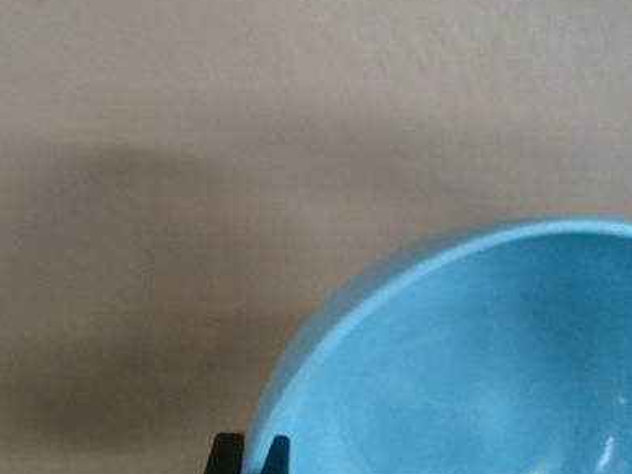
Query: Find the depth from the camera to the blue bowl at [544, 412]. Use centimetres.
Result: 19.3 centimetres
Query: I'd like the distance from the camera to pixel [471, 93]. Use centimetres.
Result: 29.5 centimetres
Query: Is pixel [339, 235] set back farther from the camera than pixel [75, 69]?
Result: yes
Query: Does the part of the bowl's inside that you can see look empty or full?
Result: Empty
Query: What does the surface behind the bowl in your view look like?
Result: A plain beige surface with shadows
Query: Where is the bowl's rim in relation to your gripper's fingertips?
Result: The bowl's rim is between your two gripper fingertips.
